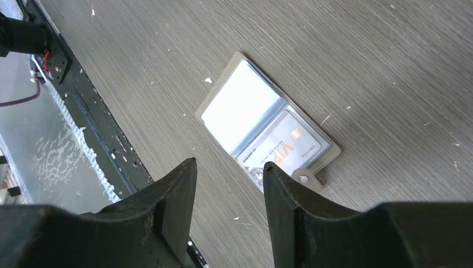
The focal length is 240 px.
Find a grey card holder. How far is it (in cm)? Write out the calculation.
Location: (263, 130)
Endpoints: (214, 83), (320, 189)
Size in pixels = √((320 - 214)² + (189 - 83)²) = 150 px
Actual size ≈ 17.3 cm
Depth = focal length · actual size / size in pixels = 240 · 17.3 / 150 = 27.7 cm
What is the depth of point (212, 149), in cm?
32.4
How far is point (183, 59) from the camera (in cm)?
32.8
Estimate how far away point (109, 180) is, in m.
0.455
